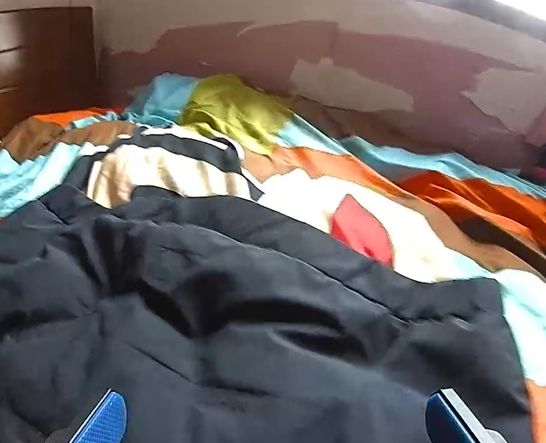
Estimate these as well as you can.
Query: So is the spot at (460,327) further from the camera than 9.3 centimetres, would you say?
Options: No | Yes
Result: Yes
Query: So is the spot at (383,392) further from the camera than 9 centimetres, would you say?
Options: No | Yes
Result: Yes
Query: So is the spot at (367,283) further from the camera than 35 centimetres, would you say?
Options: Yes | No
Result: No
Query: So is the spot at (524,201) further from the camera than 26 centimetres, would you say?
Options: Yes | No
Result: Yes
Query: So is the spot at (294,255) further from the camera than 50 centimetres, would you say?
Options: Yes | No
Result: No
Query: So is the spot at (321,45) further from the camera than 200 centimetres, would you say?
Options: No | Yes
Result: No
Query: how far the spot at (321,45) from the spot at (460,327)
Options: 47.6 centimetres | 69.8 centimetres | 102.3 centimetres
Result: 102.3 centimetres
